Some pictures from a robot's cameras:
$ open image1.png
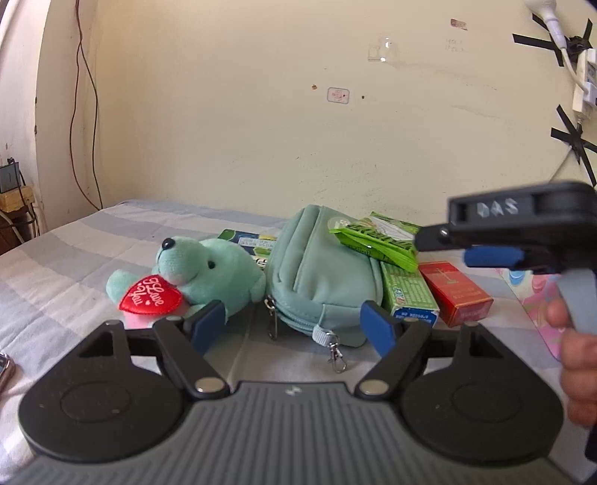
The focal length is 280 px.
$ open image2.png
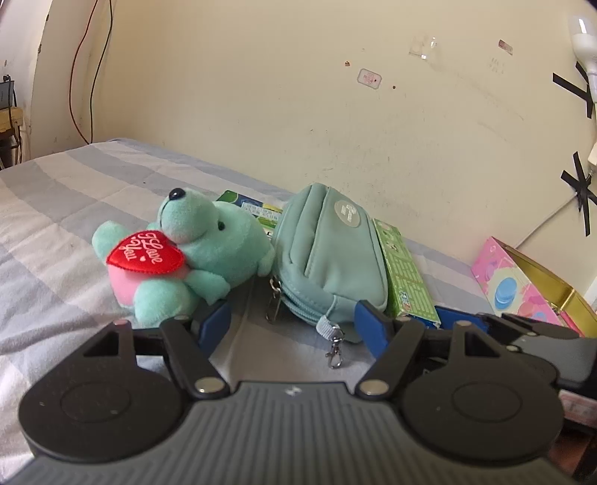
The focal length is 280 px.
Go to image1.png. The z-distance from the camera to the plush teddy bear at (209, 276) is 6.8 inches.
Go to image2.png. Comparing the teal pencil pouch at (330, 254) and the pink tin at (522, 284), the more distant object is the pink tin.
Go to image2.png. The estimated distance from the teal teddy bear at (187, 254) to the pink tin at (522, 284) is 14.7 inches.
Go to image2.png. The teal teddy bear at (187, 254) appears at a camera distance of 5.7 inches.
